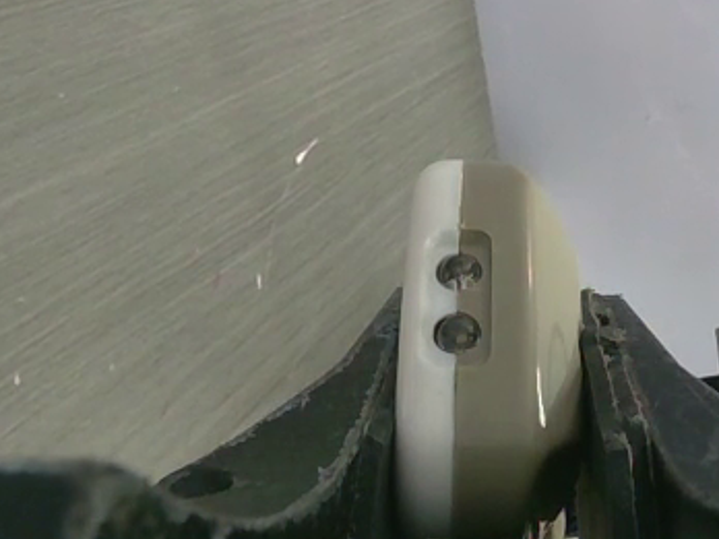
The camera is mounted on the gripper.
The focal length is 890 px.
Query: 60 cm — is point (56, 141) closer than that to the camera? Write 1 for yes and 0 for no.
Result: 1
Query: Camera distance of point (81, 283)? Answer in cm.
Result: 43.5 cm from the camera.
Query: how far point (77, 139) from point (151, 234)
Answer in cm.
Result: I get 6.3 cm.
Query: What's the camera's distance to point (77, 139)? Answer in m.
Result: Somewhere near 0.428 m.
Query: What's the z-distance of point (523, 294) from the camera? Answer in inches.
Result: Looks like 4.0 in.
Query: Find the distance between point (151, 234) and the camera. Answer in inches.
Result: Somewhere near 18.5 in.
